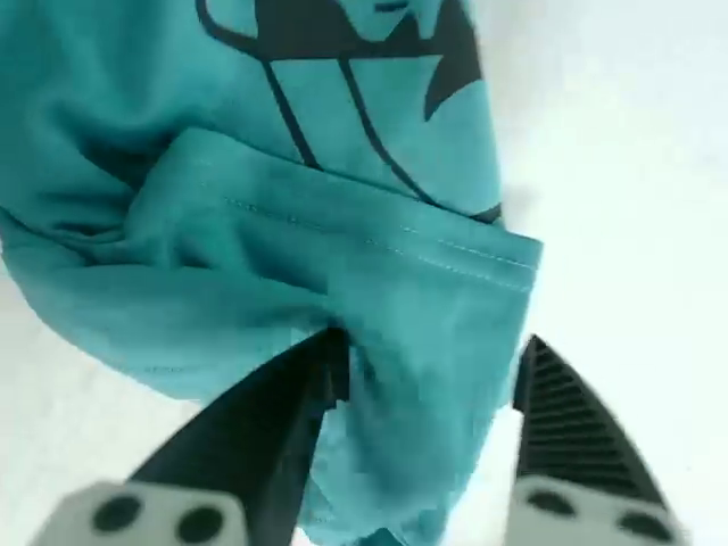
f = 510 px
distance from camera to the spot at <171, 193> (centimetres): 13.3
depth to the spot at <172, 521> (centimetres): 7.1
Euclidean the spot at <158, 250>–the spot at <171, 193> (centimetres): 1.6
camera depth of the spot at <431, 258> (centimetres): 14.6
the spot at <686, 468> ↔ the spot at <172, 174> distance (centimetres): 23.2
